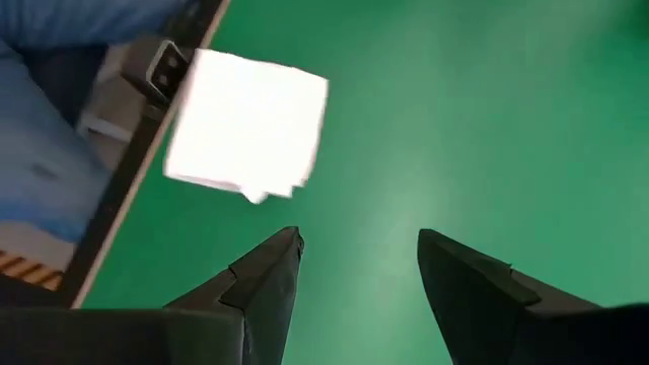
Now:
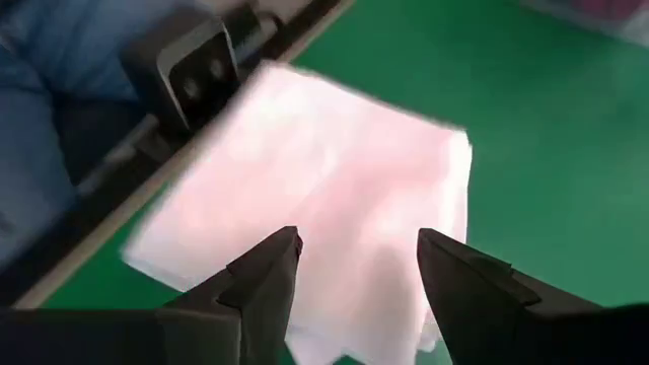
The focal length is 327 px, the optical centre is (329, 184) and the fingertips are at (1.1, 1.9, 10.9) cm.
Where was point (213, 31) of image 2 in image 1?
[166, 44]
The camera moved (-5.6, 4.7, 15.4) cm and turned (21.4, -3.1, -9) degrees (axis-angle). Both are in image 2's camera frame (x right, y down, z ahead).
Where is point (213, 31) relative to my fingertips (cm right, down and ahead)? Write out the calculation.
Same point in image 1: (166, 44)
Lens distortion: small
Without the rotation = (166, 44) rotated by (-21.4, 3.1, 9) degrees = (213, 156)
Disparity in y = 156 - 31 = 125 px
Pixels from centre = 156 - 184 = -28 px
Depth = (focal length * move down - pixels from centre * move ahead) / disparity = (327 * 4.7 - (-28) * 15.4) / 125 = (1536.9 - (-431.2)) / 125 = 1968.1 / 125 = 15.7 cm
Right of the camera = (x - centre x) * depth / focal length = (213 - 329) * 15.7 / 327 = -5.6 cm
Down from the camera = (y - centre y) * depth / focal length = (31 - 184) * 15.7 / 327 = -7.3 cm
Offset = (right, down, depth) - fingertips = (-5.6, -7.3, 15.7) - (1.1, 1.9, 10.9) = (-6.7, -9.2, 4.8) cm
Would the fingertips close on that exact spot? no
